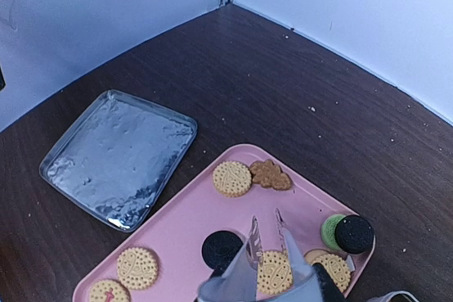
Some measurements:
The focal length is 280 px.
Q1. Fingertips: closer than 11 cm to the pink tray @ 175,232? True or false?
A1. False

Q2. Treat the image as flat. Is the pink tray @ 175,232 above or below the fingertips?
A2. Above

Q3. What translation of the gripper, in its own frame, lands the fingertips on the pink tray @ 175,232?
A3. Left 10.4 cm, down 13.7 cm and forward 15.1 cm

